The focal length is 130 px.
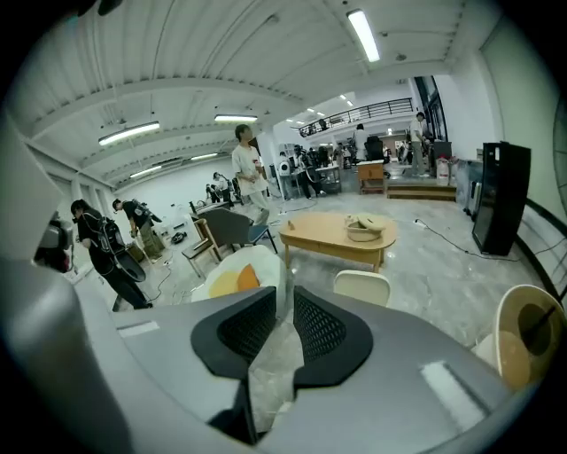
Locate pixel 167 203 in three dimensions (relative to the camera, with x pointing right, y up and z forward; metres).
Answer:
(-4.613, 0.742, 4.278)

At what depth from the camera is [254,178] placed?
1.705m

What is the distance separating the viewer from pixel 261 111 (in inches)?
125.93

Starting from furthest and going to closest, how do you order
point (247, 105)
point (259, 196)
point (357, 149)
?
point (357, 149) > point (247, 105) > point (259, 196)

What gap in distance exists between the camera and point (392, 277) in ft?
2.872

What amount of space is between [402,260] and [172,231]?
668.5 cm

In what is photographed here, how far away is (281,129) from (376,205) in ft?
14.169

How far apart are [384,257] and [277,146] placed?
4.667 meters

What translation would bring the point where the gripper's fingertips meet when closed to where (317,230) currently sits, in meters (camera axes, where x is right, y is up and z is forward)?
(0.275, -0.010, 0.944)

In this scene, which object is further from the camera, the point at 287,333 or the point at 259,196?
the point at 259,196

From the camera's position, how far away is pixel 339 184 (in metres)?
3.514

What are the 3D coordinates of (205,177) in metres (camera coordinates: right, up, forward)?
(-3.295, 1.851, 4.935)

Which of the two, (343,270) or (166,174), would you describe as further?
(166,174)

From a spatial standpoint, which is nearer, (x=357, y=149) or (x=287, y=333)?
(x=287, y=333)

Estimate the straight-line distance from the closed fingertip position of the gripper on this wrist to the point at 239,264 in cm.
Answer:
115.4

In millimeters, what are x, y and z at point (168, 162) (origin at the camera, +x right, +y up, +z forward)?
(-4354, 2245, 3847)

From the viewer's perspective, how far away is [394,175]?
3.042 meters

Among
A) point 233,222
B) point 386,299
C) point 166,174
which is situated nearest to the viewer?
point 386,299

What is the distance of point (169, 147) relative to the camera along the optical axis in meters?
3.163

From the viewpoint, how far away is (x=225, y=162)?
16.982 feet

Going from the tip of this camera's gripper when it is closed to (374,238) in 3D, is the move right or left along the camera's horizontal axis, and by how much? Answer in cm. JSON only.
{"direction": "right", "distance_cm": 56.1}

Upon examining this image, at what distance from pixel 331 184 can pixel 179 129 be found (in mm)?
4403

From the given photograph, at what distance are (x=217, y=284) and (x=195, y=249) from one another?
1.933 ft

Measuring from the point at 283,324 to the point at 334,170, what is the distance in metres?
3.619

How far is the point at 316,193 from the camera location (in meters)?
3.783

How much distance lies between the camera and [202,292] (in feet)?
3.252

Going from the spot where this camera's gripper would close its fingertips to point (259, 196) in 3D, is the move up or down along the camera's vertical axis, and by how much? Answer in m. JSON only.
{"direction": "up", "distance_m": 0.413}
